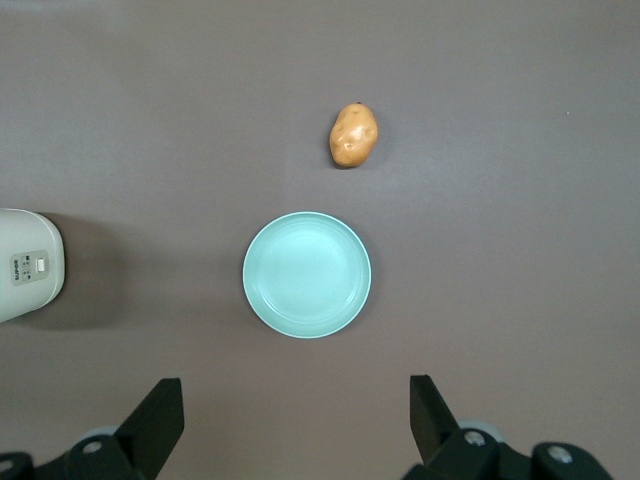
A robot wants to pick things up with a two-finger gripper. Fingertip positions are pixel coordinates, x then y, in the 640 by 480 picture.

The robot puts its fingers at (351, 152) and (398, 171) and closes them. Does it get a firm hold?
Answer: No

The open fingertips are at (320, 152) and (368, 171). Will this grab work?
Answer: No

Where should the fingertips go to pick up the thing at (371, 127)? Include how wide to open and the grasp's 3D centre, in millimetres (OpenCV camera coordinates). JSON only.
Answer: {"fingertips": [[327, 124], [379, 150]], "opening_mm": 87, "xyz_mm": [43, -154, 576]}

